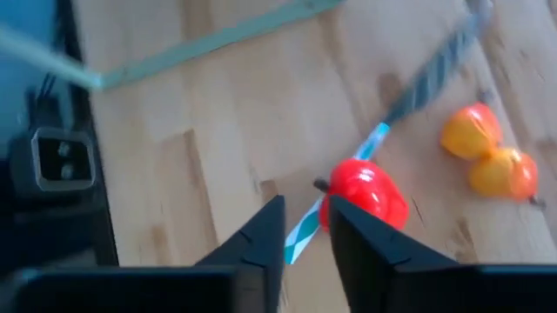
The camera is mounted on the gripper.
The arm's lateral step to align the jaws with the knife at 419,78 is 8.5 centimeters to the right.
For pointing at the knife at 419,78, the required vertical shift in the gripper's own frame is up.
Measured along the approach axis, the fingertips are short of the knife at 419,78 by 10.9 centimeters.
